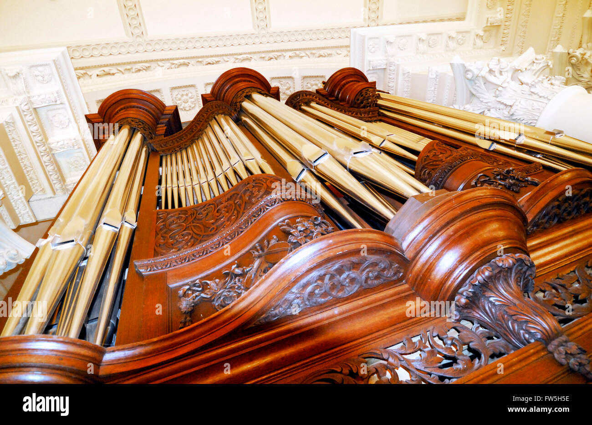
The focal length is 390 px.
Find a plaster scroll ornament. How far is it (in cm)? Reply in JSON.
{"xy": [506, 86], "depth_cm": 365.1}
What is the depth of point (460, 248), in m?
1.674
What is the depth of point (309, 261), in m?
1.628
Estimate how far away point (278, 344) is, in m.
1.574
